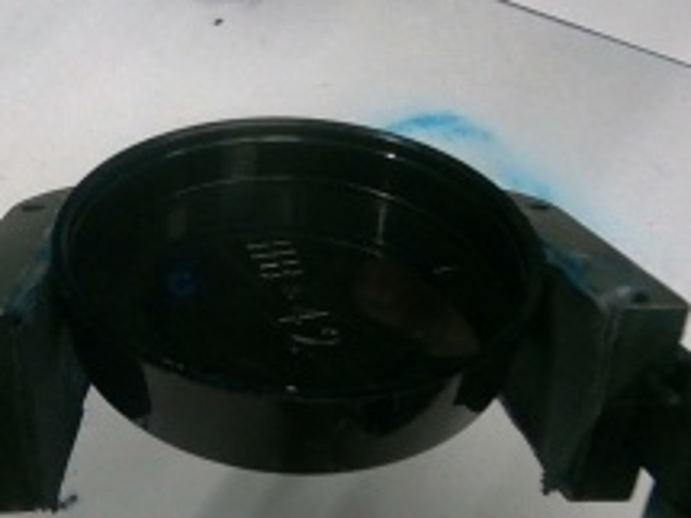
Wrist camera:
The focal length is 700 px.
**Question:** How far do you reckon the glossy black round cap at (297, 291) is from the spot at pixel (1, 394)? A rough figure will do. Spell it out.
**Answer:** four centimetres

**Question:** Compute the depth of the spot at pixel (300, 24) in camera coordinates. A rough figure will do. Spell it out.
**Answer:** twenty centimetres

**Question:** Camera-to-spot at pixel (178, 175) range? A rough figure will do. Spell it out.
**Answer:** nine centimetres

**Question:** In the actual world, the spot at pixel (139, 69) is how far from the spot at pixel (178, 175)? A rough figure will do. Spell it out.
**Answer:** eleven centimetres

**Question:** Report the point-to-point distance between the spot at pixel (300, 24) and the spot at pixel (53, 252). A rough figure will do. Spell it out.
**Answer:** fourteen centimetres

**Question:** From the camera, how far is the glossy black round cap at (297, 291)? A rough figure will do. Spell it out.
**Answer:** nine centimetres

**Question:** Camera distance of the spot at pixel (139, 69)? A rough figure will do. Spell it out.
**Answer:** nineteen centimetres

